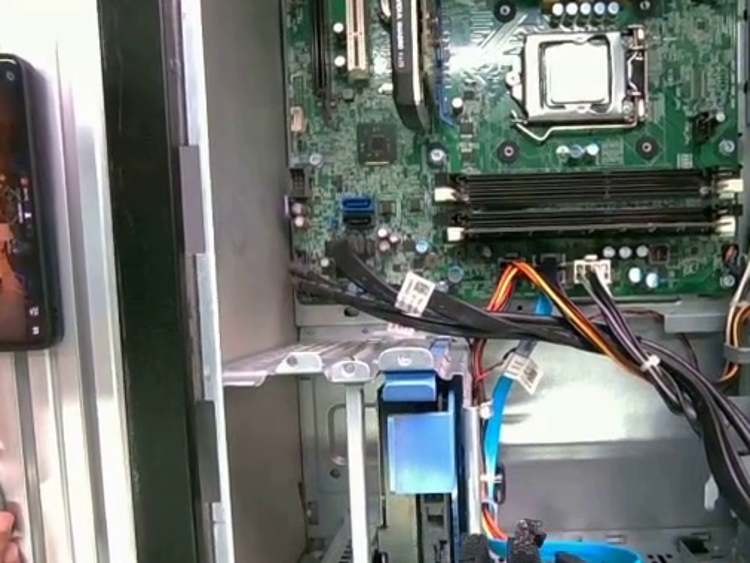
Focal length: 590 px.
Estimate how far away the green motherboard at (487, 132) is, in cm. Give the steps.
Real size ~ 24.4 cm
Edge pixels: (290, 132), (738, 132)
Apparent size = 738 - 290 = 448 px
Depth = focal length * real size / apparent size = 590 * 24.4 / 448 = 32.1 cm
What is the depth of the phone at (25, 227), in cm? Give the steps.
Real size ~ 16.1 cm
Edge pixels: (25, 63), (25, 348)
Apparent size = 348 - 63 = 285 px
Depth = focal length * real size / apparent size = 590 * 16.1 / 285 = 33.3 cm
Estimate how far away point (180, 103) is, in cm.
17.0
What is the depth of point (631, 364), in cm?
27.2
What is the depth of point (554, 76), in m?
0.312
